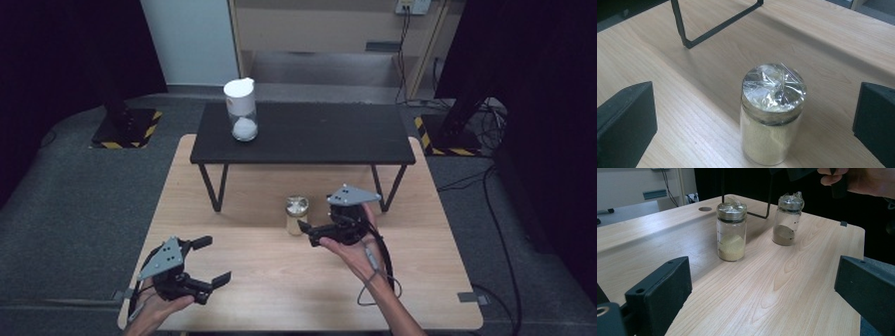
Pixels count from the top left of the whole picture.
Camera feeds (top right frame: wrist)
**Question:** Where along the depth axis is point (x=885, y=80), counting from the camera in cm? A rough figure will do.
**Answer:** 44 cm.

**Question:** distance camera the jar seen at (x=773, y=114)
In cm, please. A rough figure will do.
**Answer:** 25 cm.

**Question:** How far away from the viewer does point (x=763, y=34) sit in cm? A rough figure will do.
**Answer:** 55 cm.

